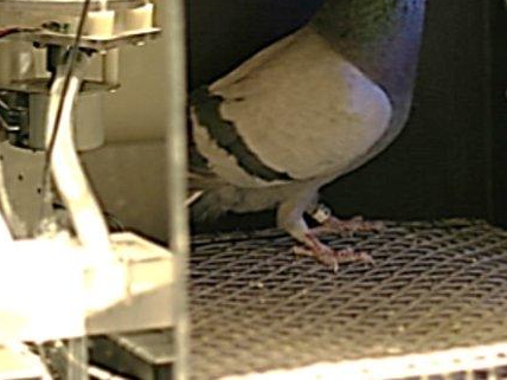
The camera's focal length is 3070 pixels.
### the depth at the electrical wire at <79, 36>? [cm]
201 cm

### depth from camera for pixel <211, 148>
[cm]
230 cm

### Work out how far the white plastic tube at <71, 163> is from the camera's viewpoint. [cm]
196 cm

### the depth at pixel <275, 65>? [cm]
232 cm

### What distance separates the electrical wire at <79, 36> from the white plastic tube at <71, 163>? [cm]
10 cm

### Straight-line distance, pixel <275, 65> to pixel <425, 127>? [cm]
20 cm

### depth of pixel <425, 127>
[cm]
246 cm

